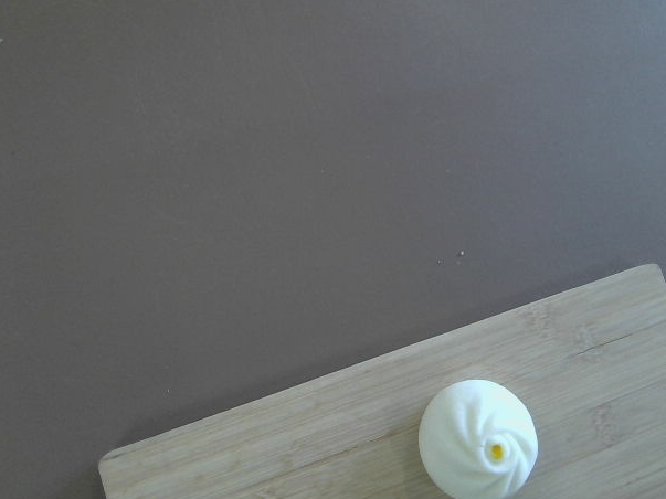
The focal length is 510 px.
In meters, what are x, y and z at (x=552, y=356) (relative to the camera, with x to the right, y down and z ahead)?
(0.126, 0.061, 0.292)

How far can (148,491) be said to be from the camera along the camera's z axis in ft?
0.839

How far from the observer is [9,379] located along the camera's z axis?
0.895ft

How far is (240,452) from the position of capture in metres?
0.264

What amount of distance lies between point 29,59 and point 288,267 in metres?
0.196

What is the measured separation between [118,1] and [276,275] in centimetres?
19.4

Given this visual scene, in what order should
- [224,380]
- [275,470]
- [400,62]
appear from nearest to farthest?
[275,470], [224,380], [400,62]

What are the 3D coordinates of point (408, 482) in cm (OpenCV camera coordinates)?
(4.0, 12.3, 27.0)

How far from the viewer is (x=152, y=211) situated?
29.6 cm

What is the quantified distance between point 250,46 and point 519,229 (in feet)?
0.663

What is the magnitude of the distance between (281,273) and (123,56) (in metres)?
0.161

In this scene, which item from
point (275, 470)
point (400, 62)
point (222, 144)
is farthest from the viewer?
point (400, 62)

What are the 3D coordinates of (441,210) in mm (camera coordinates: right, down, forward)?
(67, -24, 315)

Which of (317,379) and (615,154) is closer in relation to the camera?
(317,379)

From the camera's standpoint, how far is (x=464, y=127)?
32.6 centimetres

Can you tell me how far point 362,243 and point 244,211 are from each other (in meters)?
0.072

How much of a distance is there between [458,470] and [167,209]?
209 millimetres

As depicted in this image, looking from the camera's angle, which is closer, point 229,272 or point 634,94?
point 229,272

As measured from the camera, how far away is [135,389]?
279mm

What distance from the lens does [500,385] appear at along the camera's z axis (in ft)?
0.888

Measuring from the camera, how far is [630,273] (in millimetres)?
305

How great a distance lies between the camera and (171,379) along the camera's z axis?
281mm

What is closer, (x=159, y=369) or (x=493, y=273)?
(x=159, y=369)
